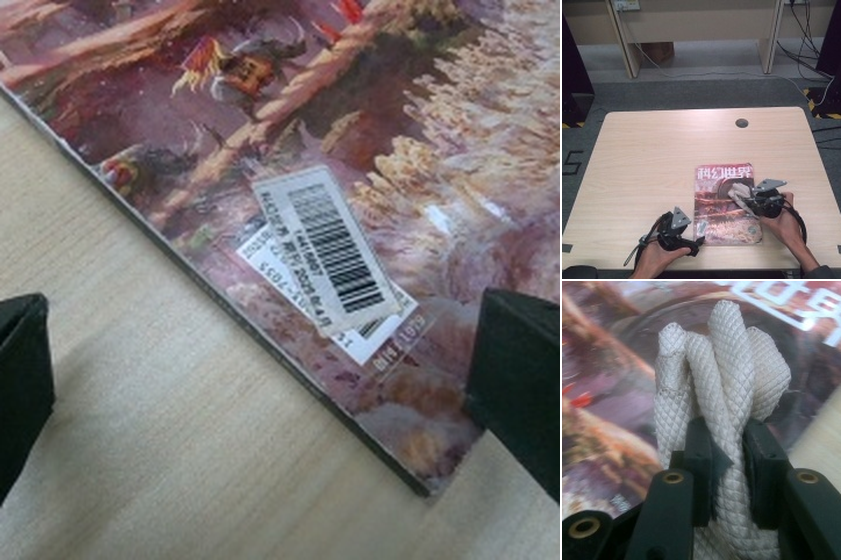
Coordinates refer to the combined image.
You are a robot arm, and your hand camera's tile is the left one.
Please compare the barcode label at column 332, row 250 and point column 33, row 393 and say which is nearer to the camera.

point column 33, row 393

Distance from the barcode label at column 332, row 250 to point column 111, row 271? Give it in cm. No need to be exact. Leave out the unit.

5

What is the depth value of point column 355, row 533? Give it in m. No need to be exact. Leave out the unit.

0.10

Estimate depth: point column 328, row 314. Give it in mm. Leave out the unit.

107

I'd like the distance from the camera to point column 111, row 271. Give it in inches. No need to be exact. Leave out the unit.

4

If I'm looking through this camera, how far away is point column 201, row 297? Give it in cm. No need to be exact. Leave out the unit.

11

